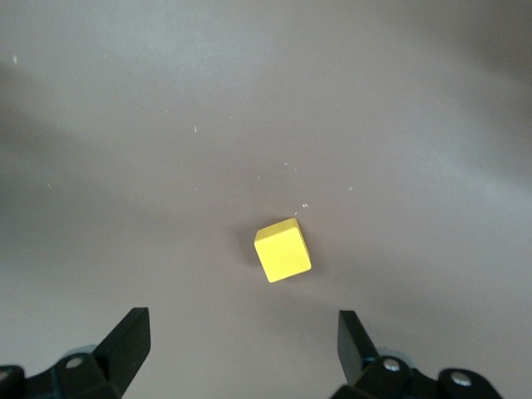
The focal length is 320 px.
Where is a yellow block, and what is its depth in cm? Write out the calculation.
Position in the image: (279, 243)
Edge pixels: (259, 258), (304, 242)
Apparent span = √((304 − 259)² + (258 − 242)²) = 48 px
Actual span ≈ 5.0 cm
Depth = focal length × actual span ÷ apparent span = 320 × 5.0 ÷ 48 = 33.3 cm
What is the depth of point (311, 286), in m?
0.40
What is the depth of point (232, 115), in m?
0.37
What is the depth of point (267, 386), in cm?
42.5
